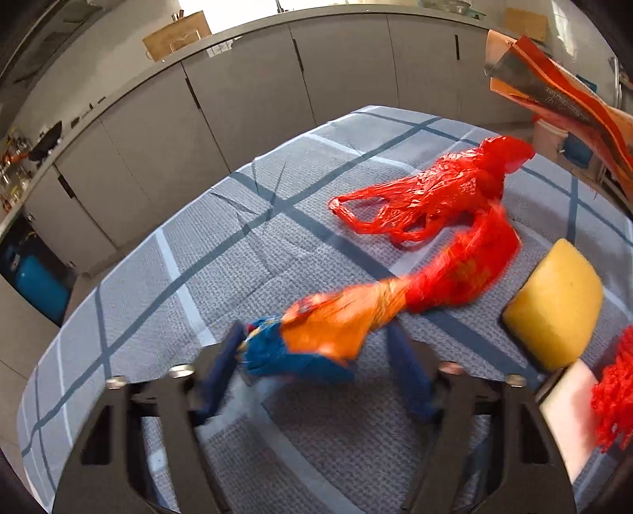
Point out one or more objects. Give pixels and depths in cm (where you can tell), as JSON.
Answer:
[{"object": "red plastic bag", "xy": [435, 194], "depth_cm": 14.2}, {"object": "yellow sponge", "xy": [554, 305]}]

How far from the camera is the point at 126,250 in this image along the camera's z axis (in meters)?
1.100

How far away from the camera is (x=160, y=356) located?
13.2cm

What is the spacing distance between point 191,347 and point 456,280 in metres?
0.157

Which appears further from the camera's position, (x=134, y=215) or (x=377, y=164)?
(x=134, y=215)

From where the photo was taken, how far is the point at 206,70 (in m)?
0.649

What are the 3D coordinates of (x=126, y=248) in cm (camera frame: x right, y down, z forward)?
(-105.8, -6.5, 109.0)

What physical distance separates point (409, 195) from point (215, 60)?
94.8cm

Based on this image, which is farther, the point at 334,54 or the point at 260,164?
the point at 334,54

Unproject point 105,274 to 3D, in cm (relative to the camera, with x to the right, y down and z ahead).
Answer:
(-127.7, 9.3, 109.8)

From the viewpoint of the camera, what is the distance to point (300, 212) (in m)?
0.187

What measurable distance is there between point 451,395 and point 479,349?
6.2cm

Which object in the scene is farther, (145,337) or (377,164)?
(377,164)

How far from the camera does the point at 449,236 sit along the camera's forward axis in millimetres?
146

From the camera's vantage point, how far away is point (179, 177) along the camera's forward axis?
941 millimetres

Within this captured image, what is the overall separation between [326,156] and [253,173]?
78mm

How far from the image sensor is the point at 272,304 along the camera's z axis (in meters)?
0.139

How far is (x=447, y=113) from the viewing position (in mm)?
1006
